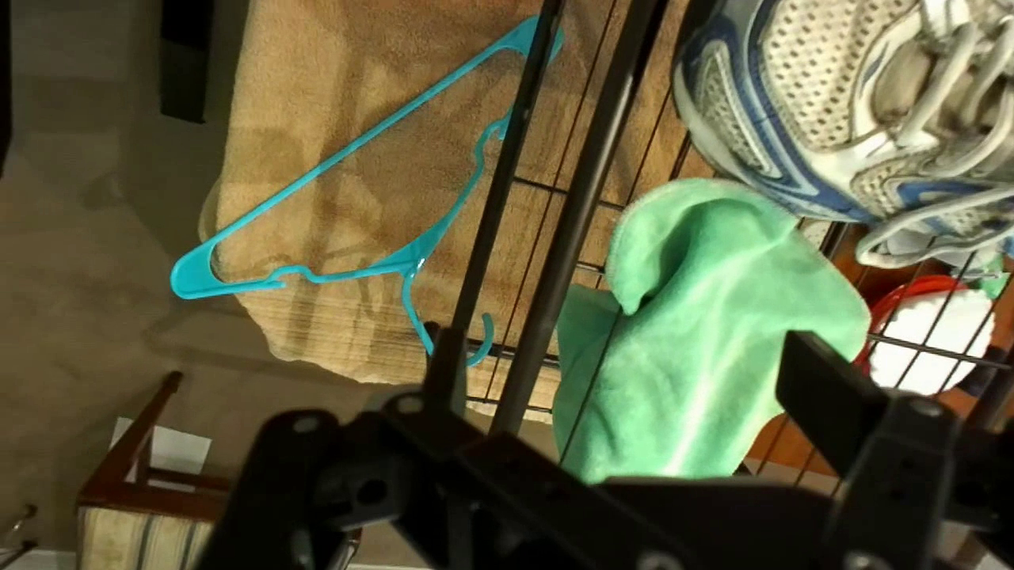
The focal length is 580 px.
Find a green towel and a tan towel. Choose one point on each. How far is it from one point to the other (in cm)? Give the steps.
Green towel: pixel (723, 282), depth ≈ 27.1 cm
Tan towel: pixel (339, 58), depth ≈ 50.2 cm
Offset across the image ≈ 31.6 cm
Depth offset = 50.2 - 27.1 = 23.1 cm
Total distance = √(offset across the image² + depth offset²) = √(31.6² + 23.1²) = 39.1 cm
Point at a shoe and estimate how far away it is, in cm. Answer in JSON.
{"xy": [843, 96], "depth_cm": 20.1}
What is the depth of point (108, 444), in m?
1.512
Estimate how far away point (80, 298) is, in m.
1.345
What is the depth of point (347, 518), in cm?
11.2
